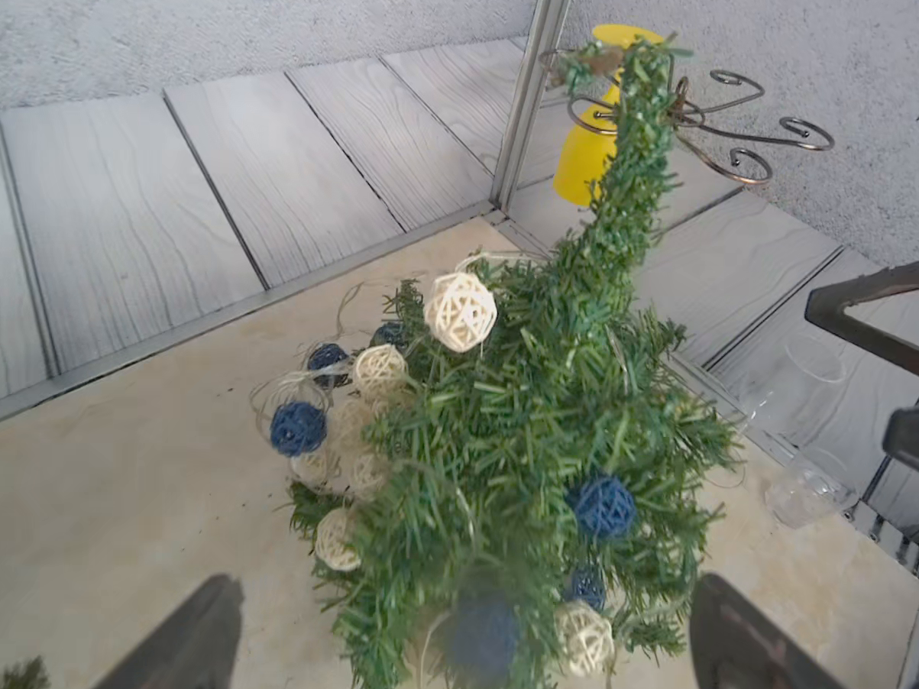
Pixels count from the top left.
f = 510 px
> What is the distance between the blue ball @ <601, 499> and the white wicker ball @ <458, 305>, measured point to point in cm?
9.3 cm
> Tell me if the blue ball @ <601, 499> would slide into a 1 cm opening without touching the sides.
no
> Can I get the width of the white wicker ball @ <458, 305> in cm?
2.9 cm
